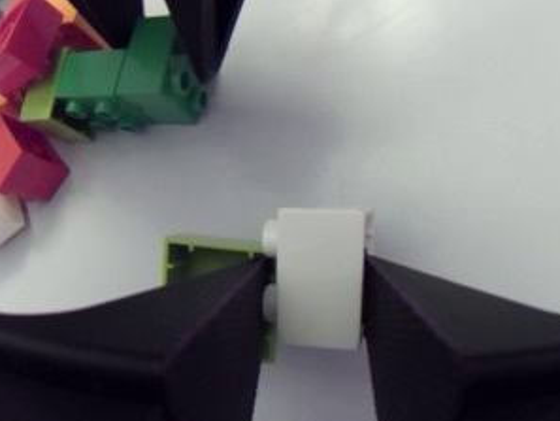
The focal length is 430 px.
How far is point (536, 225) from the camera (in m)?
0.130
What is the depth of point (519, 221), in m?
0.132
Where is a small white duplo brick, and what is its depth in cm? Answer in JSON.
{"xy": [317, 238], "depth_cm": 9.0}
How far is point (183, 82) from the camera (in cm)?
14.5
